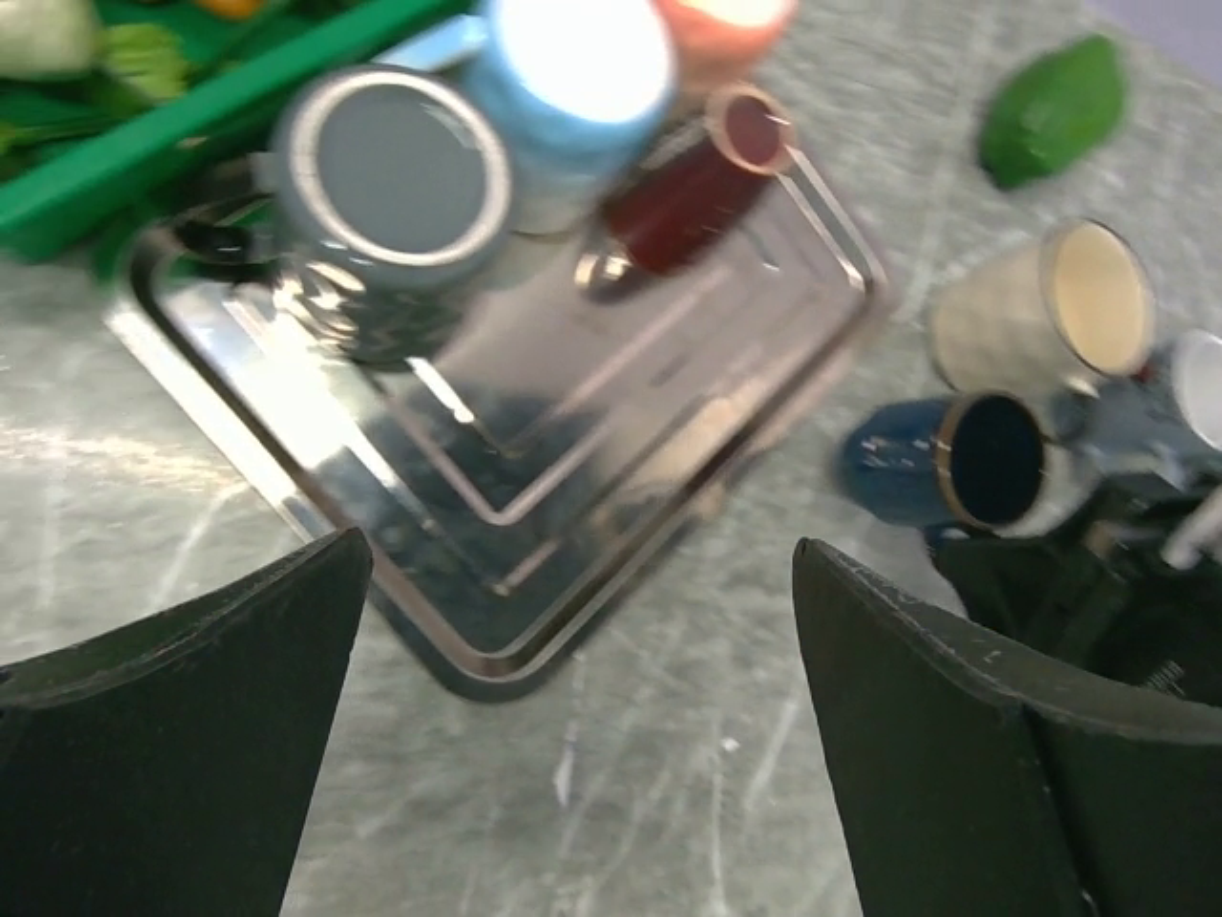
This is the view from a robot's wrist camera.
To fit around the navy mug, the fingers should spread 5.7 centimeters.
To fit around the brown cup, the fingers should spread 4.2 centimeters.
The object referred to as the navy mug is roughly 9.4 centimeters long.
